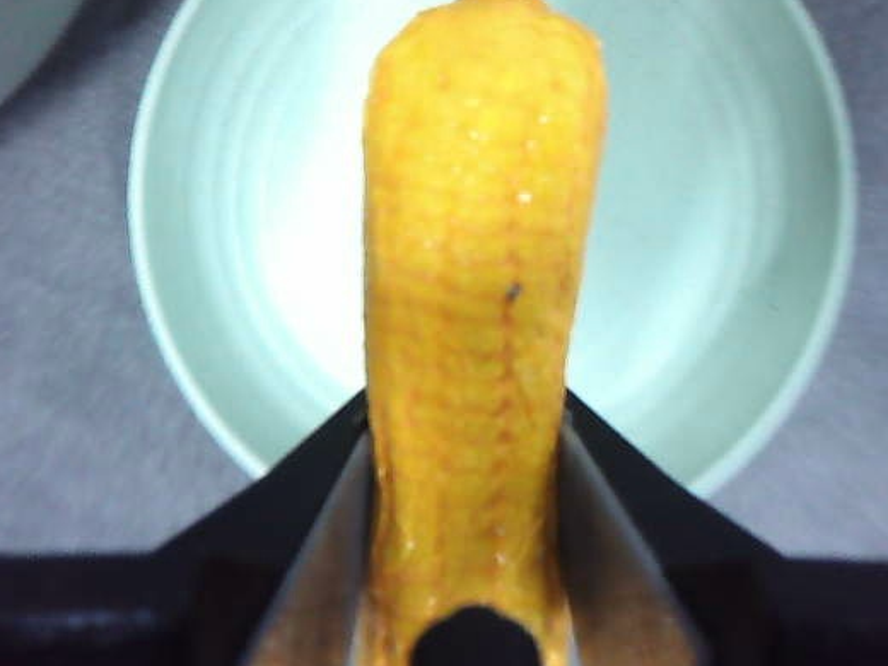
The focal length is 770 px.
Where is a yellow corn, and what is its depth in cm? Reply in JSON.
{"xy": [487, 101], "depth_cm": 9.4}
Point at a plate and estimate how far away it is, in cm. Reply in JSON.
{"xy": [721, 229], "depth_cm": 24.3}
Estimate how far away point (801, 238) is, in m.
0.233
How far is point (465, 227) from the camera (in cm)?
9.5
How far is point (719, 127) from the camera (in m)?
0.237
